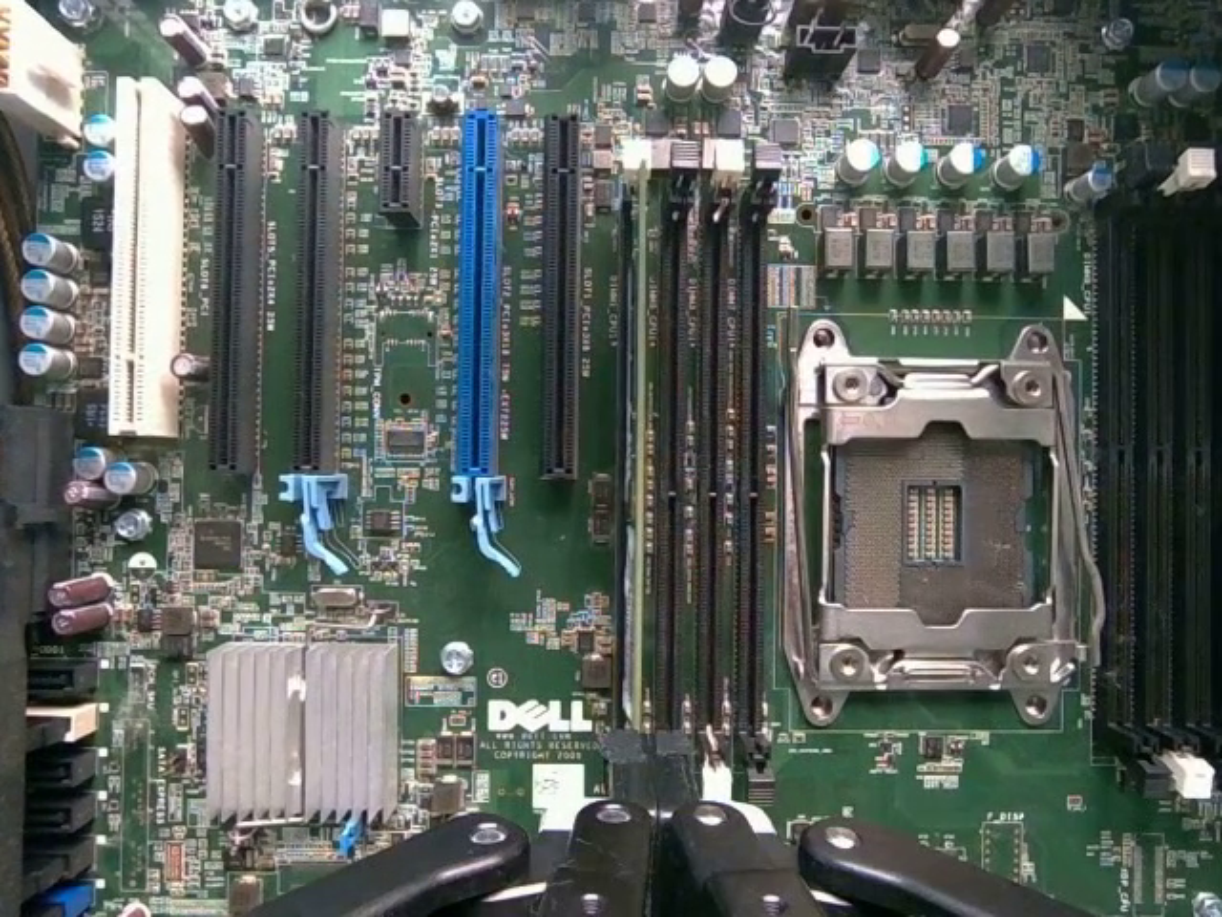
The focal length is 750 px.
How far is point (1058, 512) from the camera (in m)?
0.194
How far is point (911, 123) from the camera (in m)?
0.197
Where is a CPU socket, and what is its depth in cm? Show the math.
Position in the image: (936, 577)
Opposite edges: (932, 362), (932, 688)
Span in pixels = 688 - 362 = 326 px
Real span ≈ 8.3 cm
Depth = focal length * real span / span in pixels = 750 * 8.3 / 326 = 19.1 cm
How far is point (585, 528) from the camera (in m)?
0.194
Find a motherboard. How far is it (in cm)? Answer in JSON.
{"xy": [531, 390], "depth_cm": 19.4}
